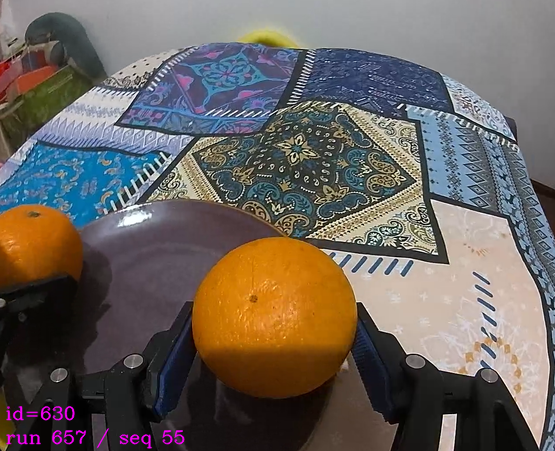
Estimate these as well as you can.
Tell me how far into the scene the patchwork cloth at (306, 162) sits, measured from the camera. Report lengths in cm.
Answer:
22.3 cm.
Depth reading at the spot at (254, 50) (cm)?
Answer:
37.8 cm.
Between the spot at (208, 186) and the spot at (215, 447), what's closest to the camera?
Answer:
The spot at (215, 447).
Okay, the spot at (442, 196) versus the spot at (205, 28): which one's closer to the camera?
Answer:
The spot at (442, 196).
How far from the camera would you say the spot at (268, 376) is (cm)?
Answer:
7.8 cm.
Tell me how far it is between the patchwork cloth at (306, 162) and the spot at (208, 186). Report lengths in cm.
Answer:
8.4 cm.
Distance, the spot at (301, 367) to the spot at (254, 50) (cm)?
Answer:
45.1 cm.
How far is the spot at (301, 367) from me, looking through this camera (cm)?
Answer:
7.9 cm.
